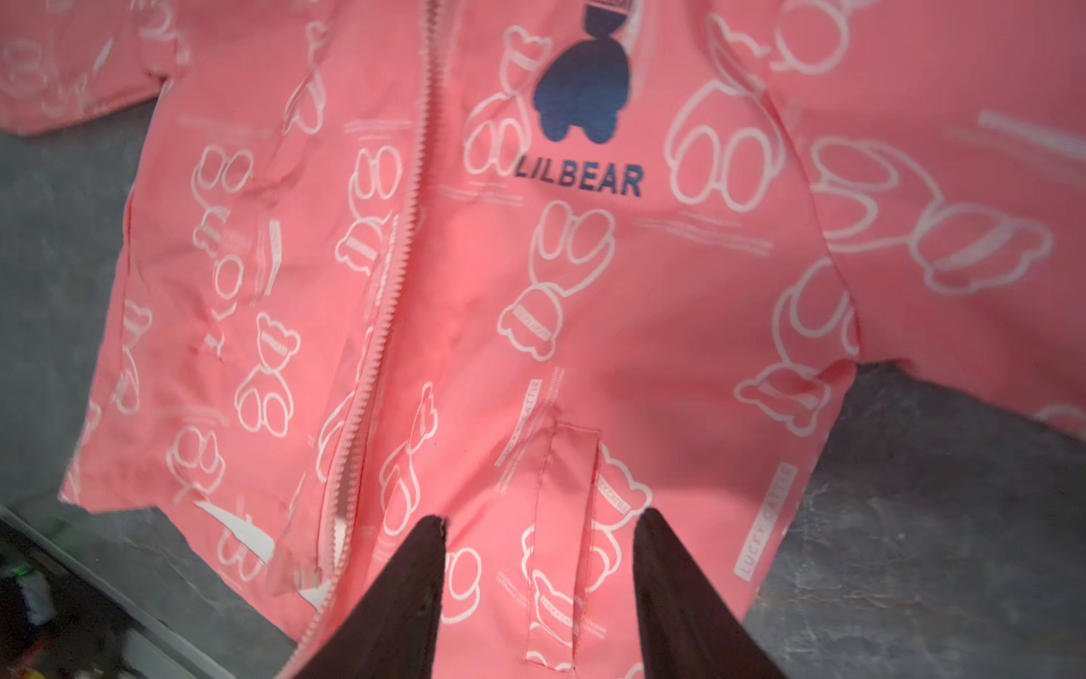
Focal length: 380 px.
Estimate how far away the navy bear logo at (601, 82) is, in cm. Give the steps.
Actual span ≈ 3.7 cm
Edges: (552, 62), (629, 94)
Span in the image = sqrt((629 - 552)^2 + (94 - 62)^2) = 83 px
Depth = focal length * actual span / span in the image = 380 * 3.7 / 83 = 16.9 cm
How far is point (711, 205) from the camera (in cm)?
15.0
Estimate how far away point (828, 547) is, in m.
0.148
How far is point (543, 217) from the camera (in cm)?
17.4
